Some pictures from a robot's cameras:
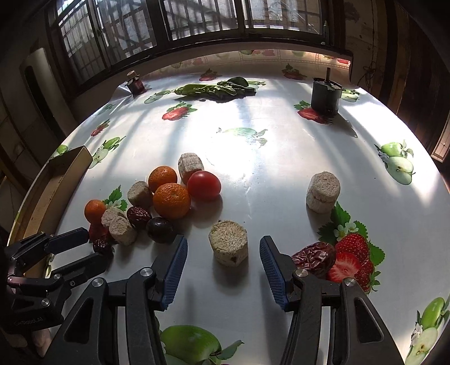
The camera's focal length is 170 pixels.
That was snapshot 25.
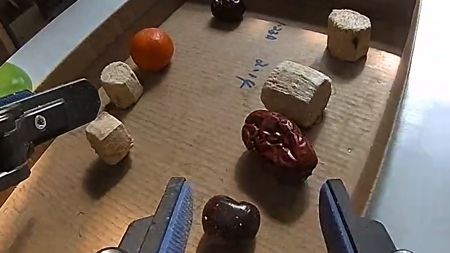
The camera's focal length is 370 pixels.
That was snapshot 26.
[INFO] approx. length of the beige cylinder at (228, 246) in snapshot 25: 0.04 m
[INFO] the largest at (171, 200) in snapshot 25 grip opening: 0.04 m
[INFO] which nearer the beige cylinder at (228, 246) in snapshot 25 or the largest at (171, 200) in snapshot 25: the beige cylinder
